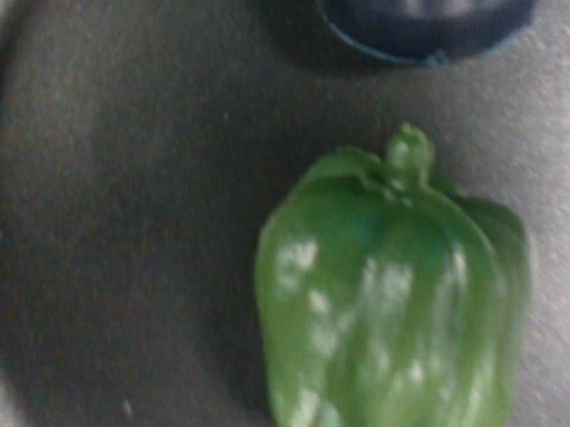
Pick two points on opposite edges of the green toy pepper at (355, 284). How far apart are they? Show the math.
True size: about 4.5 cm
Opposite edges: (254, 284), (530, 284)
Apparent size = 530 - 254 = 276 px
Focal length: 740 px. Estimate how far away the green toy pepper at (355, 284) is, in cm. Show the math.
Distance = focal length * true size / apparent size = 740 * 4.5 / 276 = 12.1 cm
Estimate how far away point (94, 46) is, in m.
0.16
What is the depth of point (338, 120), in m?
0.15
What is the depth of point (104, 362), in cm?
15.6
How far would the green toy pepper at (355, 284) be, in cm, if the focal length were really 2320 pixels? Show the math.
Distance = focal length * true size / apparent size = 2320 * 4.5 / 276 = 37.8 cm
